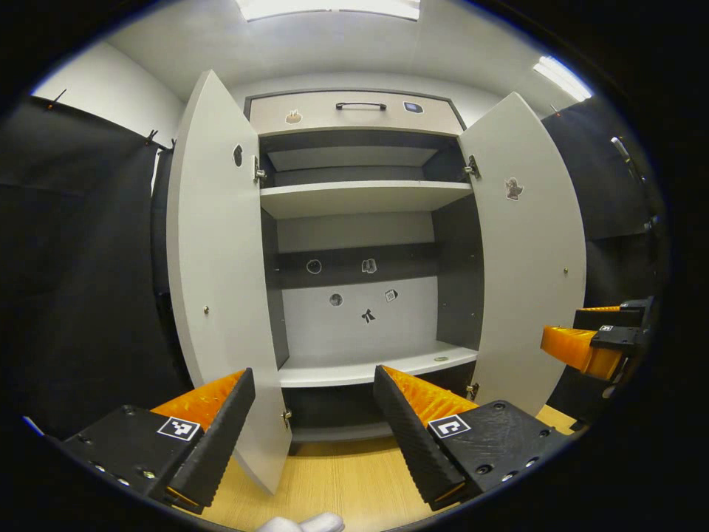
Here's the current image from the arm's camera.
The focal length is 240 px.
Prompt: Could you tell me how far apart the spot at (323,258) and the spot at (204,417) really are? Tell me briefly.
Response: Just about 536 millimeters.

Prompt: I need to know which is nearer the camera, the spot at (473,397) or the spot at (323,258). Tell me briefly.
Response: The nearer one is the spot at (473,397).

Prompt: What distance is there between the spot at (473,397) and the spot at (389,290)? Tell me briefly.
Response: I get 386 millimeters.

